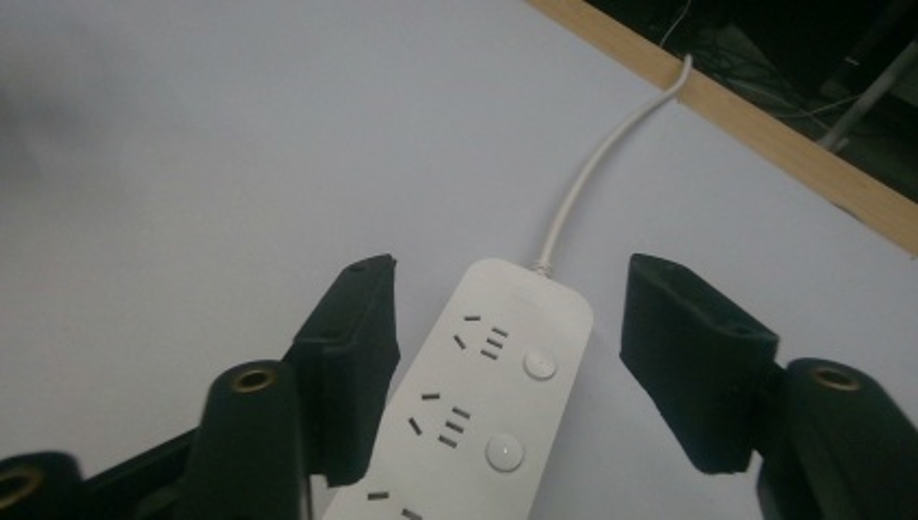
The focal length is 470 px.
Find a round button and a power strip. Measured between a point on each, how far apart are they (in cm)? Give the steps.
Round button: at (505, 449), depth ≈ 18.5 cm
Power strip: at (473, 414), depth ≈ 19.3 cm
Gap in the image plane ≈ 1.7 cm
Depth gap = 19.3 − 18.5 = 0.8 cm
Straight-line distance = √(gap in the image plane² + depth gap²) = √(1.7² + 0.8²) = 1.9 cm
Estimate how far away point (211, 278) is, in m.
0.252
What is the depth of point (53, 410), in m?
0.204
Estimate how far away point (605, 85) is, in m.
0.399
